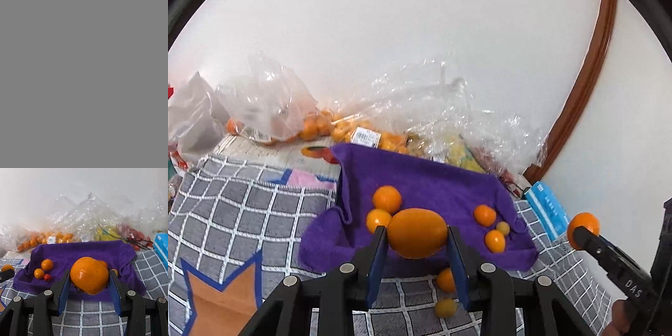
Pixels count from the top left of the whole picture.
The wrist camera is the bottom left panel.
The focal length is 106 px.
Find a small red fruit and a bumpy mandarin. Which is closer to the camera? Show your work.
Small red fruit: pixel (47, 276), depth ≈ 28.5 cm
Bumpy mandarin: pixel (89, 275), depth ≈ 9.8 cm
Compare the depths: 9.8 < 28.5
Closer: bumpy mandarin
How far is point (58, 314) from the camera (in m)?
0.06
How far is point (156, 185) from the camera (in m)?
0.39
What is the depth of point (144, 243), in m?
0.37
